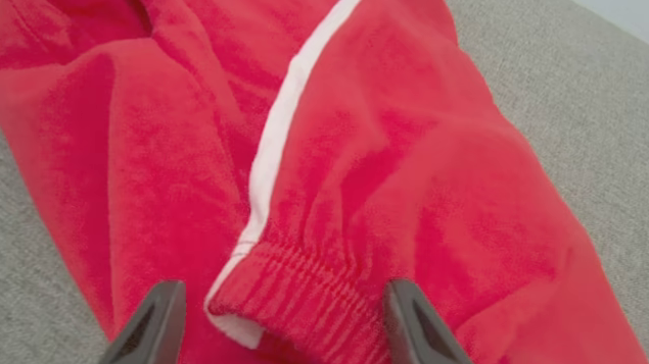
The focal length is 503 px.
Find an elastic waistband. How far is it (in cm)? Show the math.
Position in the image: (311, 309)
Edge pixels: (303, 355), (345, 273)
Size in the image = sqrt((345 - 303)**2 + (355 - 273)**2) = 92 px
Physical size ~ 2.1 cm
Depth = focal length * physical size / size in the image = 503 * 2.1 / 92 = 11.5 cm
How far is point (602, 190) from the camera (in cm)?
18.9
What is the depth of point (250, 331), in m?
0.109
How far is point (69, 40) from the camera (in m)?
0.147
